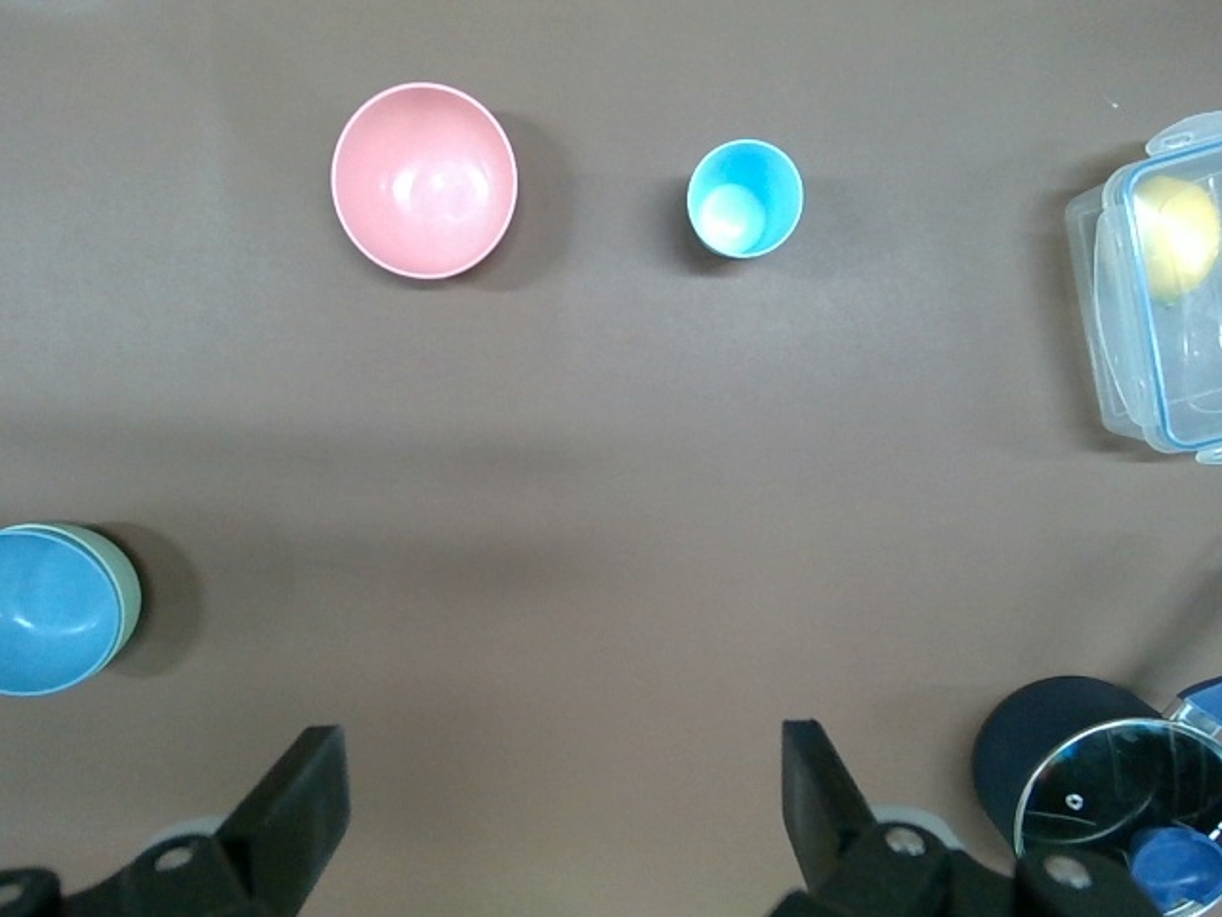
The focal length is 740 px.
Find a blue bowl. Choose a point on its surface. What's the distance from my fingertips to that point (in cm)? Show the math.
Where the fingertips would meet: at (567, 730), depth ≈ 16.4 cm
Blue bowl: at (745, 190), depth ≈ 56.6 cm
Forward = object depth − fingertip depth = 56.6 − 16.4 = 40.2 cm
Right of the fingertips ≈ 11.1 cm
Down from the fingertips ≈ -26.8 cm
Straight-line distance = √(forward² + right² + down²) = √(40.2² + 11.1² + (-26.8)²) = 49.6 cm
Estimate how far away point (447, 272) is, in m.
0.55
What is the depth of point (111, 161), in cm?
58.6
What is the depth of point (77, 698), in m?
0.66
